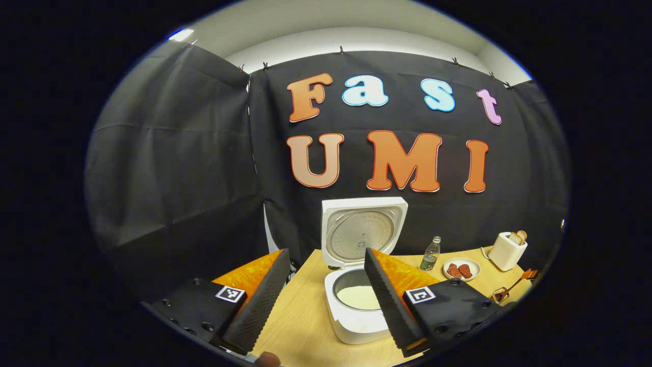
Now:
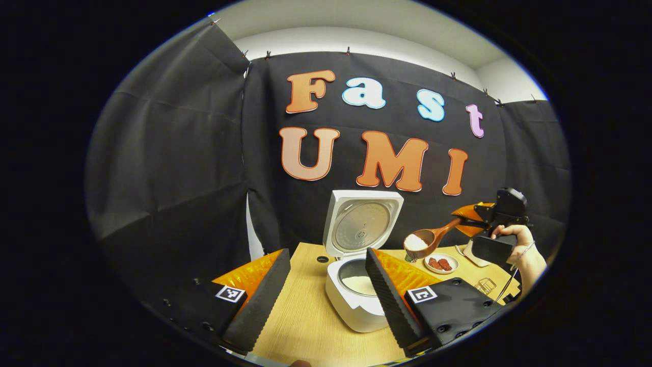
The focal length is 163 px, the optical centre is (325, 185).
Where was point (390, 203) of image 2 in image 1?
[391, 210]
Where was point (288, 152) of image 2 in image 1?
[296, 161]
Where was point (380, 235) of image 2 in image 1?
[386, 244]
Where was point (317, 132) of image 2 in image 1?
[321, 138]
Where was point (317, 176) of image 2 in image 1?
[327, 183]
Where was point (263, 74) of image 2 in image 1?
[265, 86]
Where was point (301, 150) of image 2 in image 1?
[309, 157]
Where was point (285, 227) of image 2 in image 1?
[303, 234]
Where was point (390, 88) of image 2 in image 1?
[391, 83]
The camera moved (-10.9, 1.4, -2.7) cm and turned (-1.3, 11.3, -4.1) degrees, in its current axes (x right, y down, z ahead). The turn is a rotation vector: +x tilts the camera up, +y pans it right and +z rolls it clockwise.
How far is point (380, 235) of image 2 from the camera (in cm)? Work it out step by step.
In image 1: (386, 244)
Lens distortion: too large to triangulate
Depth ~ 51.8 cm
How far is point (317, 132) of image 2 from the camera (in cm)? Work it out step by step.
In image 1: (321, 138)
Lens distortion: too large to triangulate
Depth ~ 80.5 cm
